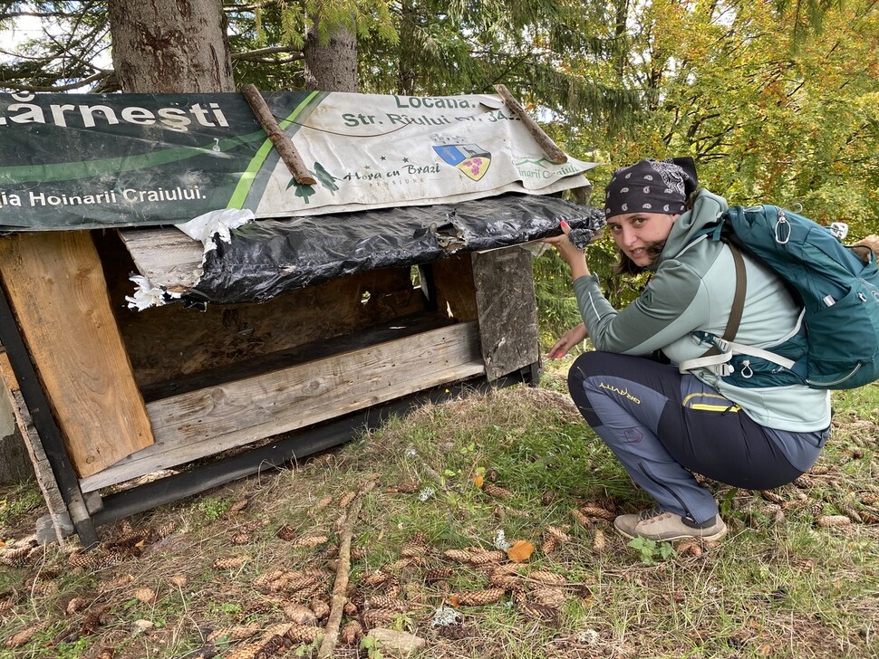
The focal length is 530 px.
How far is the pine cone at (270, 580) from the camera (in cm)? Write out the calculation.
Endpoints: (254, 587), (287, 571)
Real span ≈ 18.4 cm
Span in pixels = sqrt((287 - 254)^2 + (587 - 571)^2) = 37 px
Depth = focal length * real span / span in pixels = 530 * 18.4 / 37 = 263.6 cm
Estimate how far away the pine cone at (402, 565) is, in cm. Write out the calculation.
Endpoints: (391, 571), (411, 559)
Real span ≈ 11.4 cm
Span in pixels = sqrt((411 - 391)^2 + (571 - 559)^2) = 23 px
Depth = focal length * real span / span in pixels = 530 * 11.4 / 23 = 262.7 cm
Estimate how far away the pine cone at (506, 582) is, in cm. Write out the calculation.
Endpoints: (489, 580), (522, 583)
Real span ≈ 15.3 cm
Span in pixels = sqrt((522 - 489)^2 + (583 - 580)^2) = 33 px
Depth = focal length * real span / span in pixels = 530 * 15.3 / 33 = 245.7 cm
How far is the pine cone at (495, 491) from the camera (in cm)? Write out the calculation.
Endpoints: (483, 486), (511, 497)
Real span ≈ 17.8 cm
Span in pixels = sqrt((511 - 483)^2 + (497 - 486)^2) = 30 px
Depth = focal length * real span / span in pixels = 530 * 17.8 / 30 = 314.5 cm
